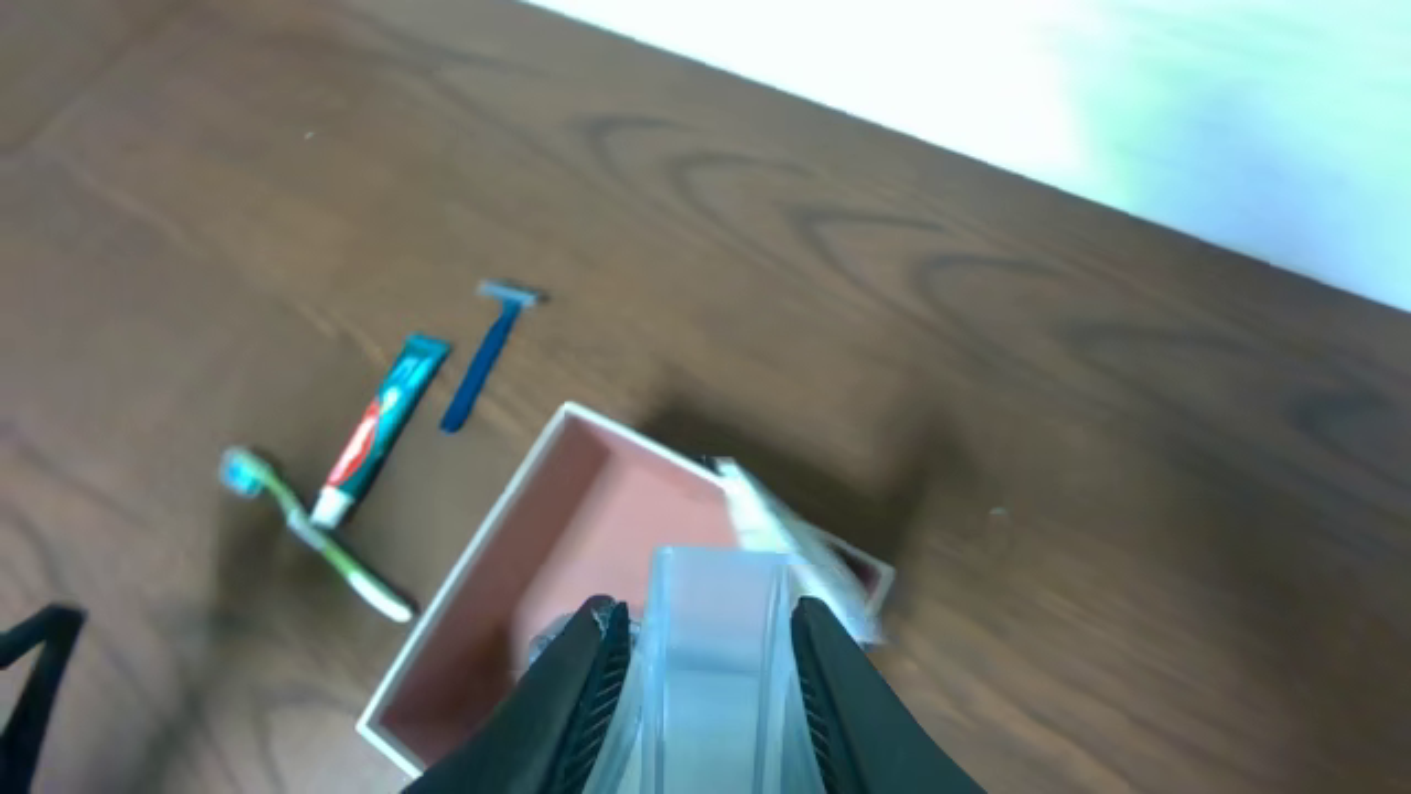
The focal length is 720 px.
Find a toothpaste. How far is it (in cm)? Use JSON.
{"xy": [424, 353], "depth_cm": 51.6}
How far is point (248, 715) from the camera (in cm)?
44.4
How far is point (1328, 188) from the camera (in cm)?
39.3
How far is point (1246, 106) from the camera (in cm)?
37.8
